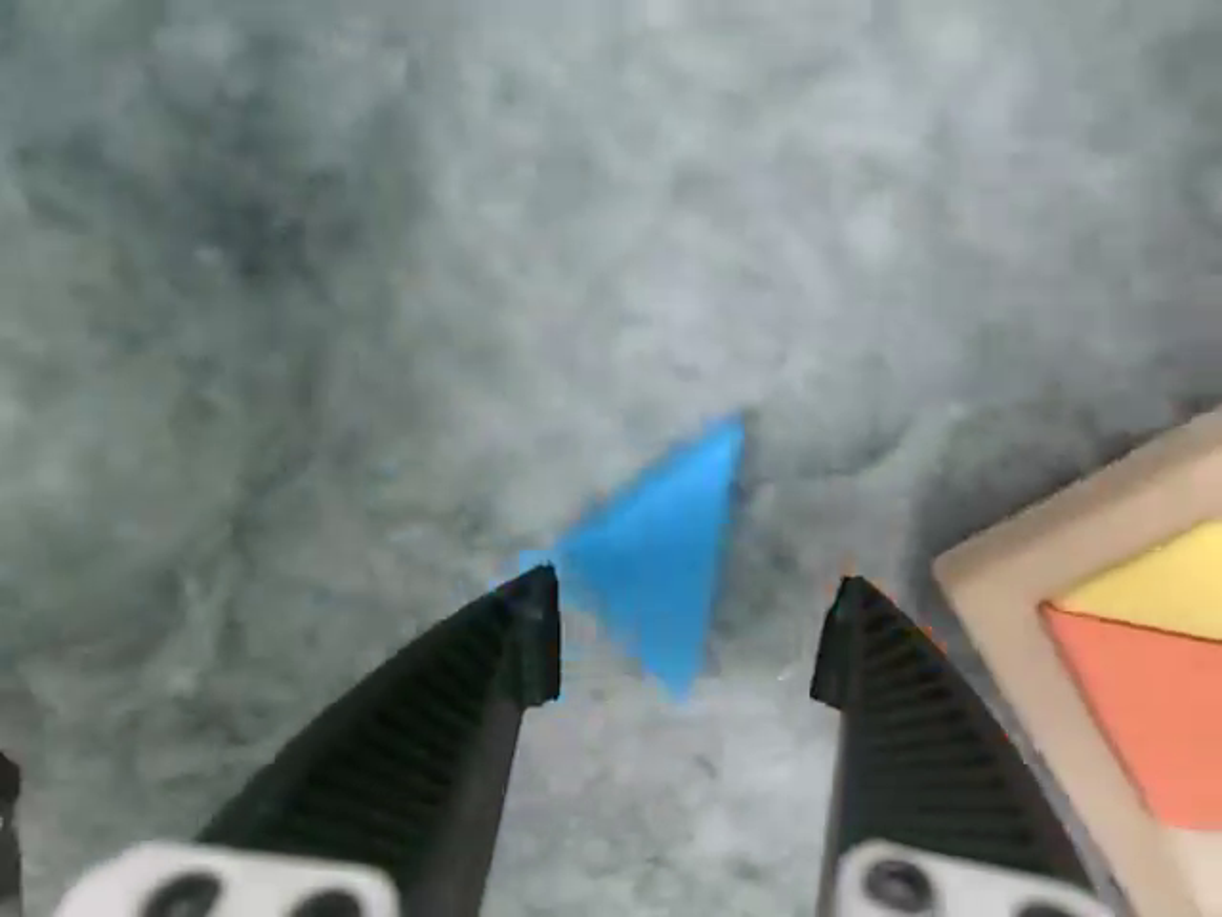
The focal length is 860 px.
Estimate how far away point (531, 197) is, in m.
0.13
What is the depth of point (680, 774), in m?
0.16
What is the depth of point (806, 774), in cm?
15.7
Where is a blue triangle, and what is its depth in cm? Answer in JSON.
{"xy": [659, 554], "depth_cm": 14.1}
